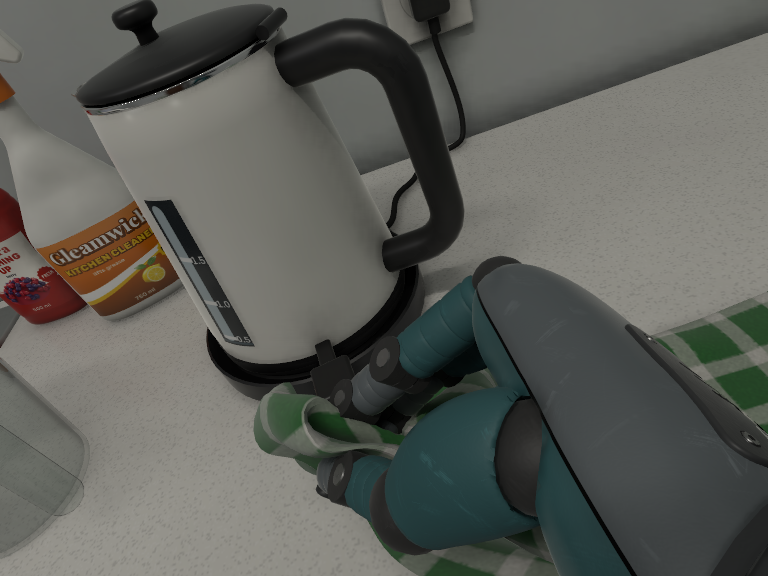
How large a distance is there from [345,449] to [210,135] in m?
0.17

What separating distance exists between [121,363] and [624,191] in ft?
1.51

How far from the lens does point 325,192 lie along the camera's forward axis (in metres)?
0.30

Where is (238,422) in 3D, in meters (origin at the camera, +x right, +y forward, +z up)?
(-0.104, 0.356, -0.096)

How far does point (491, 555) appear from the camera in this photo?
0.607ft

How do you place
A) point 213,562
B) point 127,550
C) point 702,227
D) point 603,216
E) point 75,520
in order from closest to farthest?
point 213,562
point 127,550
point 75,520
point 702,227
point 603,216

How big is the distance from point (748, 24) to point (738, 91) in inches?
5.94

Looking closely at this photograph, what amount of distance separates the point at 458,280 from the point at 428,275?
0.089 feet

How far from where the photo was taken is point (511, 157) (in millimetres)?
503

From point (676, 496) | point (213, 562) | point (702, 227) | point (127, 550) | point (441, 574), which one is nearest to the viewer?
point (676, 496)

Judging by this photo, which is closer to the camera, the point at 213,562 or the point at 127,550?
the point at 213,562

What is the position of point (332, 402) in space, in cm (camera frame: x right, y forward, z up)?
(-1.9, 18.0, -4.1)

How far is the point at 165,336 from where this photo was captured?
45.7cm

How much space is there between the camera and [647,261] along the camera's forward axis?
1.156 feet

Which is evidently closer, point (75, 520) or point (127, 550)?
point (127, 550)

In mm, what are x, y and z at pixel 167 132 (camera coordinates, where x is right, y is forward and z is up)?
(-107, 247, 77)

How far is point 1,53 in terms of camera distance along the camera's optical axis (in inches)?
14.37

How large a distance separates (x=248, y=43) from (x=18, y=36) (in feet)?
1.17

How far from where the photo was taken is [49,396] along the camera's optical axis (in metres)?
0.44

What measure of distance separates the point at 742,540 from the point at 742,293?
1.016ft

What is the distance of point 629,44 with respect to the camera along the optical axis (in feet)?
1.79

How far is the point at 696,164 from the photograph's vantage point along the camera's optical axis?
412 millimetres

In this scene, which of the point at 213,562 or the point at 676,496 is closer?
the point at 676,496
